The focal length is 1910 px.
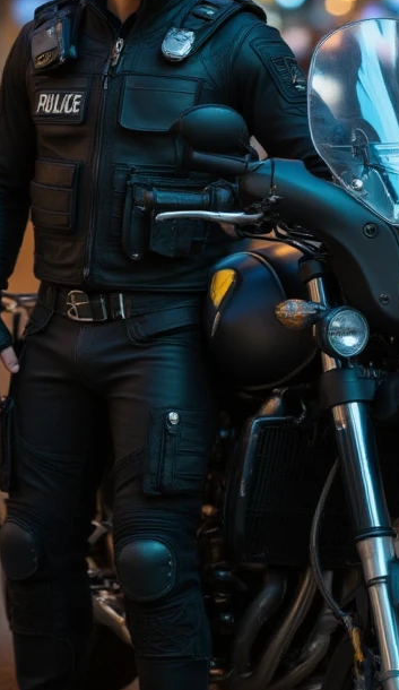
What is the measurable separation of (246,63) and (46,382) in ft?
2.48

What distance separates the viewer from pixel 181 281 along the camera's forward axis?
12.3 ft

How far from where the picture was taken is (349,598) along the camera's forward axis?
3577mm

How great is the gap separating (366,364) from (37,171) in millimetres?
902

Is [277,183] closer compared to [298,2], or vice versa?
[277,183]

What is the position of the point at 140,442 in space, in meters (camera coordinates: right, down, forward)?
(-0.11, 0.19, 3.66)

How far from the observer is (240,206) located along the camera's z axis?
11.3 ft

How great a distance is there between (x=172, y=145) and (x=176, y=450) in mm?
602

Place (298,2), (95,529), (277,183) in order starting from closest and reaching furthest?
(277,183), (95,529), (298,2)

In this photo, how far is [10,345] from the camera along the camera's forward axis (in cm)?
400

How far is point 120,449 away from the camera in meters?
3.72

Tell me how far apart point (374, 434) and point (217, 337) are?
402mm

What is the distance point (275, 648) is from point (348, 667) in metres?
0.29

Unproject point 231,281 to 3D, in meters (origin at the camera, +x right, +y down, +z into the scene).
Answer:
(0.06, -0.12, 3.63)

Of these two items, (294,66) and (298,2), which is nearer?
(294,66)

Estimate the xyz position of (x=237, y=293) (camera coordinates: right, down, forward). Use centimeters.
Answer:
(7, -10, 361)

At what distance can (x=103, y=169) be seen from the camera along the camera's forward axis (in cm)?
374

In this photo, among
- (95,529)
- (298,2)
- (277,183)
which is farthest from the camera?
(298,2)

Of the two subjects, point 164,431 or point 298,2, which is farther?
point 298,2

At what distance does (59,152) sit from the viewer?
3864 millimetres

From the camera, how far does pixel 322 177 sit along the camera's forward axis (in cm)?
364

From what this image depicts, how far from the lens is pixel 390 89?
352 centimetres

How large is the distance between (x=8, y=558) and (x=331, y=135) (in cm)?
110
